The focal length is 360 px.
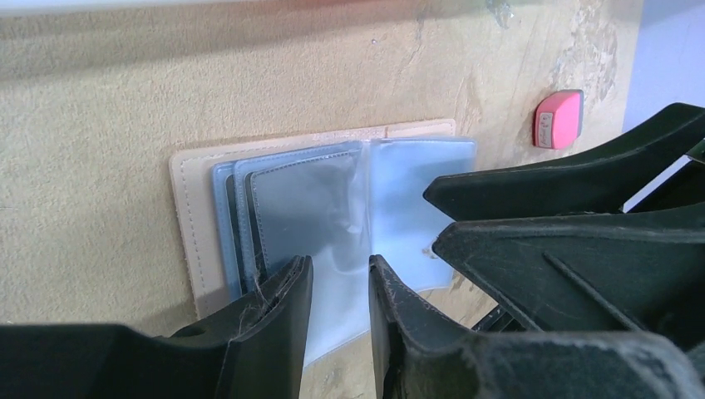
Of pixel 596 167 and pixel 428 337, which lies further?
pixel 596 167

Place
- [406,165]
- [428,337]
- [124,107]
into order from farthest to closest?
[406,165], [124,107], [428,337]

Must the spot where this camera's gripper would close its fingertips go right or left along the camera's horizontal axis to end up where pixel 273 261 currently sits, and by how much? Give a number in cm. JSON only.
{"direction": "left", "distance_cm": 2.9}

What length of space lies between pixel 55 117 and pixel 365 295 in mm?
153

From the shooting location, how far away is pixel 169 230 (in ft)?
0.412

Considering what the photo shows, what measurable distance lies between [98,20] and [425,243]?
7.12 inches

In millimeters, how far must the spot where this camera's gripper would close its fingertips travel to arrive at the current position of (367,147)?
61

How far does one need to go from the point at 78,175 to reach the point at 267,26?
0.268ft

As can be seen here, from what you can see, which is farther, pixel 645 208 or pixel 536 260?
pixel 645 208

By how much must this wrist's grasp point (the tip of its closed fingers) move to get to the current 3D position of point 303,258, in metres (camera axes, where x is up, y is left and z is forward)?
(0.004, 0.013, -0.012)

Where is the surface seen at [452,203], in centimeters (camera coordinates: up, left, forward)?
(0.0, -4.4, 16.7)

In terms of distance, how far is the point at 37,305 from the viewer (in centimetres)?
10.5

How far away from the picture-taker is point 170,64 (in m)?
0.115

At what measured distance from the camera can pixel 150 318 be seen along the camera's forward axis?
0.418 ft

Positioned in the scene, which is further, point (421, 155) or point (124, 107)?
point (421, 155)

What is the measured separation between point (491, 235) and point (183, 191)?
10.8 cm

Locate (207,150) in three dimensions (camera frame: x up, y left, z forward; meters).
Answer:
(0.019, 0.054, 0.129)

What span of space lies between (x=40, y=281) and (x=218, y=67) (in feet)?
0.283

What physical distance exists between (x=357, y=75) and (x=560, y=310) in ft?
0.422

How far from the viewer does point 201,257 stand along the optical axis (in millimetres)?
136

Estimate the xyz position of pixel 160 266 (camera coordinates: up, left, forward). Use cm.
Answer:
(-2.2, 7.0, 12.6)

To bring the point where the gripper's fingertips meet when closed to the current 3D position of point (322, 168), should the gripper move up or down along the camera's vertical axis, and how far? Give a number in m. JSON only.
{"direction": "up", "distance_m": 0.041}

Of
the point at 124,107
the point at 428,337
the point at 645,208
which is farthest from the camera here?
the point at 645,208

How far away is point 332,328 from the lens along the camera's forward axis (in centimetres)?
18.6

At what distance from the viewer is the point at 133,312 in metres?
0.123

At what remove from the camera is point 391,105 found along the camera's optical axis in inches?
7.31

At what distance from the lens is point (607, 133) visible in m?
0.445
